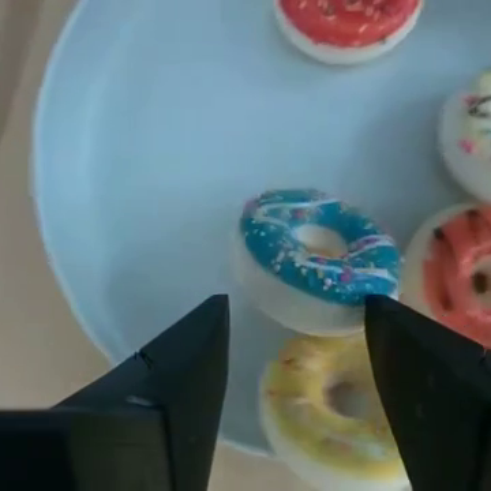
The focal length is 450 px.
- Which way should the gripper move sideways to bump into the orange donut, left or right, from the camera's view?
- right
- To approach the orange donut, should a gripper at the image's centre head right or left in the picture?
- right
